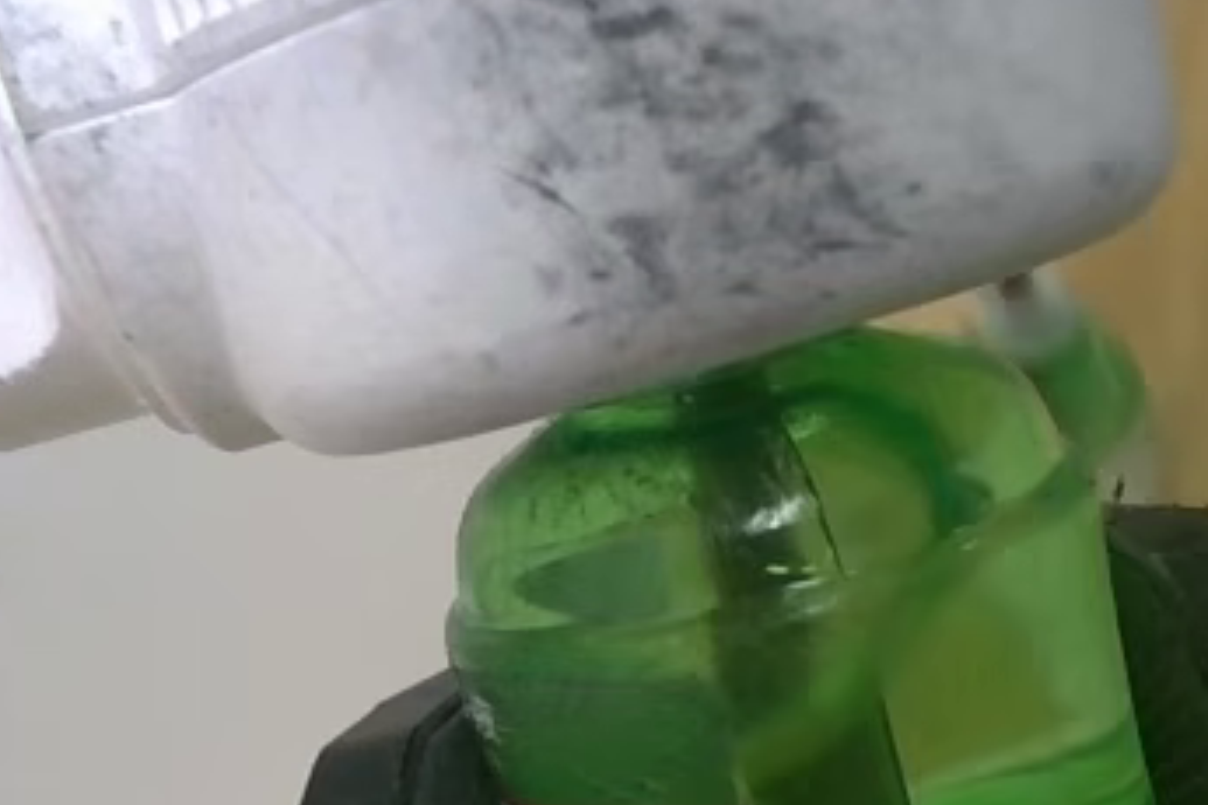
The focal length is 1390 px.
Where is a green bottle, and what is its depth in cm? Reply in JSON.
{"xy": [786, 656], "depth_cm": 7.5}
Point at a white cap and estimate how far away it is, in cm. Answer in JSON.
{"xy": [351, 82], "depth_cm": 5.9}
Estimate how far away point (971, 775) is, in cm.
7.8
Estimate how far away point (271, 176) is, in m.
0.061
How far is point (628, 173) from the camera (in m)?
0.058
